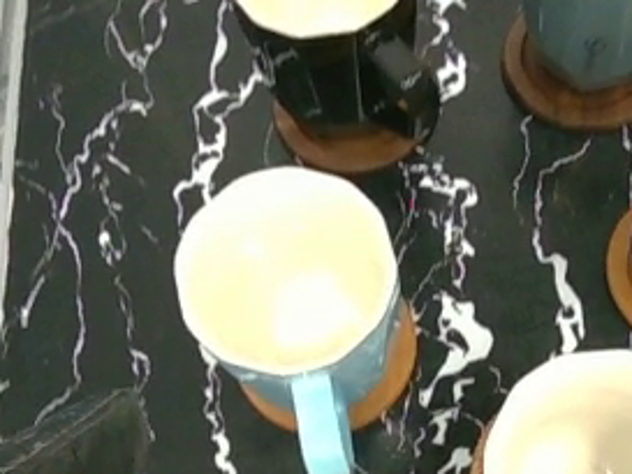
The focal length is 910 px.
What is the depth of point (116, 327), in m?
0.458
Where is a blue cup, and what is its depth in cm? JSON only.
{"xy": [283, 262], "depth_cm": 35.9}
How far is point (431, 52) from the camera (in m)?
0.505
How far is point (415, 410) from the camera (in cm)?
43.6
